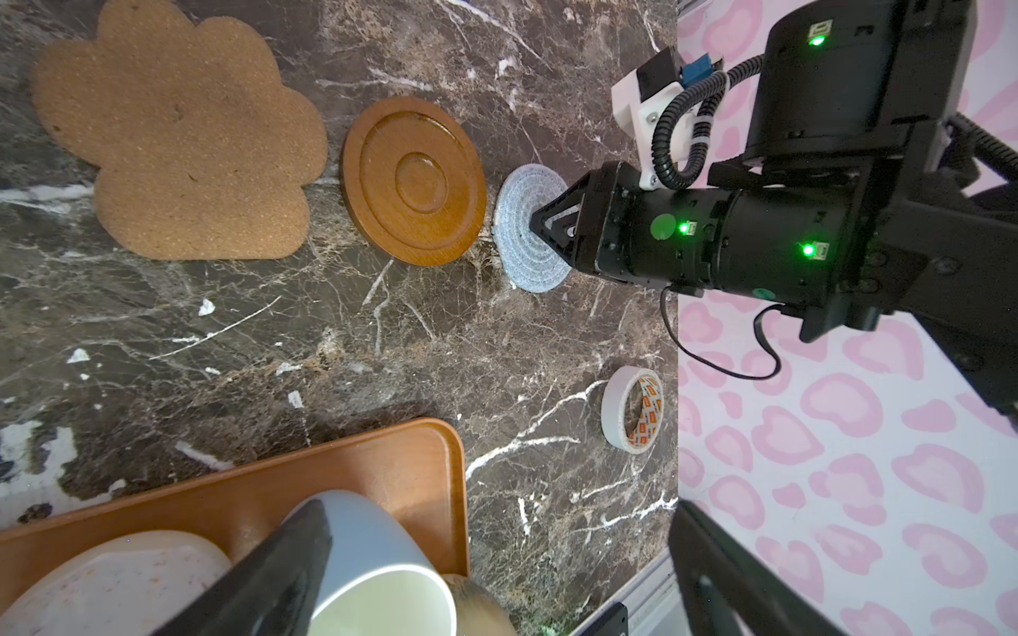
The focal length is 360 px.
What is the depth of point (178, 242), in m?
0.183
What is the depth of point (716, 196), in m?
0.204
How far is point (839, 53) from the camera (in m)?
0.150
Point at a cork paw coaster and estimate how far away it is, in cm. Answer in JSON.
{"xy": [167, 100], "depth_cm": 17.8}
